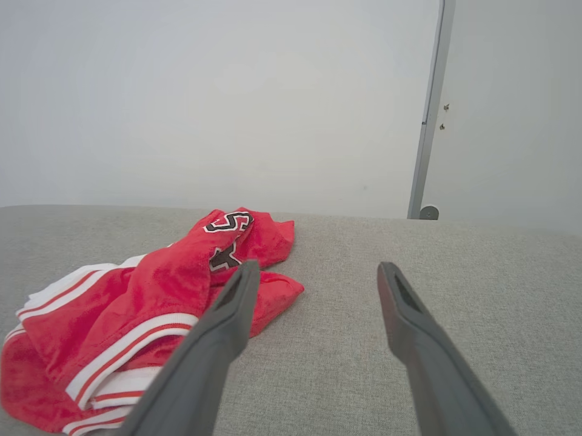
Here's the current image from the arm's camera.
From this vantage point, how far off is the point at (341, 296)?
Answer: Approximately 28.9 cm.
What is the depth value of the point at (562, 40)?
Answer: The depth is 49.1 cm.
Of the two, the point at (296, 404) and the point at (325, 270), which one is farther back?
Answer: The point at (325, 270) is more distant.
Please determine how far apart the point at (157, 212) and the point at (341, 296) are.
Answer: It comes to 33.9 cm.
between the point at (307, 95) and the point at (273, 202) which is further from camera
Answer: Looks like the point at (273, 202).
Quick one: depth of the point at (157, 212)?
Answer: 49.2 cm from the camera.
